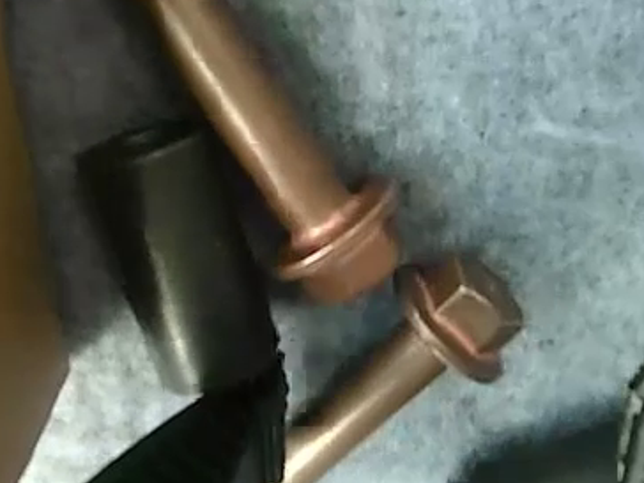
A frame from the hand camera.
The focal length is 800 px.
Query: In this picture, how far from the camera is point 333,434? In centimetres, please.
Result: 13
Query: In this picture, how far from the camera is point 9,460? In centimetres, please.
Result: 10
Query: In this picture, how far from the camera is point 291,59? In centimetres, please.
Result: 11
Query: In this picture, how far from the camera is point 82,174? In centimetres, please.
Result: 11
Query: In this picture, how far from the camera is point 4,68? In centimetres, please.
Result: 10
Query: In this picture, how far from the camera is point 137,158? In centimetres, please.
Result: 10
